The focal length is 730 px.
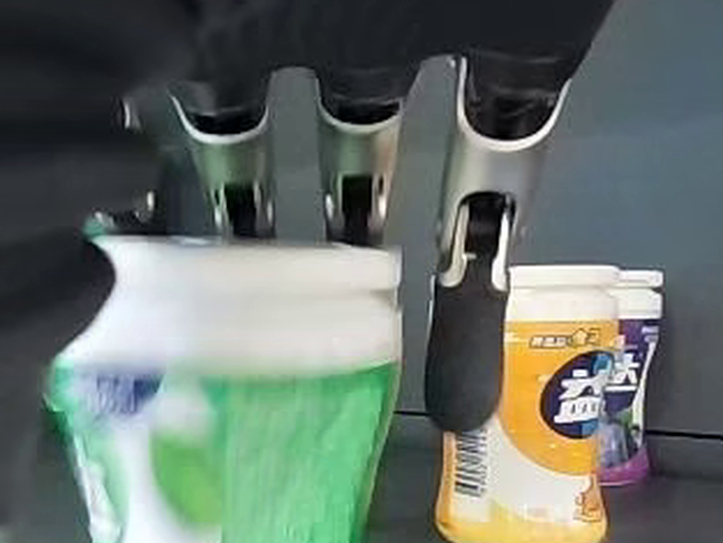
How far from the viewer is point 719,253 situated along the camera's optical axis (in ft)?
1.04

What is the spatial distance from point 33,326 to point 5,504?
0.87 inches

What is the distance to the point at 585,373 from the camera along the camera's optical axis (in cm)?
22.8

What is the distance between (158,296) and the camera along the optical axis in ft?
0.29

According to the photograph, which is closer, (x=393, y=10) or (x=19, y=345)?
(x=19, y=345)

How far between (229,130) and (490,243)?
0.186 ft

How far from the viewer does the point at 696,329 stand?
0.32 m

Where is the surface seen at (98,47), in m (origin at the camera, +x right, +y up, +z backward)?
(-0.019, 0.016, -0.053)

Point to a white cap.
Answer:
[250, 310]

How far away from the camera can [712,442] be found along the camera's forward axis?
0.31 meters

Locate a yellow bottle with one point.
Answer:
[525, 407]

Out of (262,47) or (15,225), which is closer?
(15,225)

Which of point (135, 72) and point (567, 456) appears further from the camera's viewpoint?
point (567, 456)

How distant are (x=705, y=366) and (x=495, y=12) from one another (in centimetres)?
27.6

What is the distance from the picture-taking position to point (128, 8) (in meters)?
0.05

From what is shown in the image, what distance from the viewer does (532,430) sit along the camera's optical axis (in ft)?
0.74

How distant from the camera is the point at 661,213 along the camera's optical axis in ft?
1.07

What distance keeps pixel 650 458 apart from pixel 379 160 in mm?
230

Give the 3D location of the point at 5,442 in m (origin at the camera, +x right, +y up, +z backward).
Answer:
(-0.031, -0.015, -0.060)
